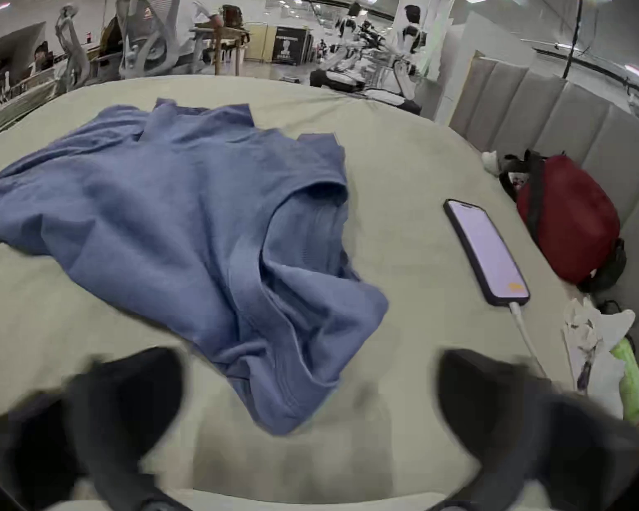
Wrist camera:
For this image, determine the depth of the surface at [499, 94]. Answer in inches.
~18.9 in
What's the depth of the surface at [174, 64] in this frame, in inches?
~34.1 in
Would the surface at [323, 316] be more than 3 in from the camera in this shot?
Yes
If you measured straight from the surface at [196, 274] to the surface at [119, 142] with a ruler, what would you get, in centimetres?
~26.0 cm
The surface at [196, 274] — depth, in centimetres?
~12.9 cm
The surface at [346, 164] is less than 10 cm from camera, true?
No
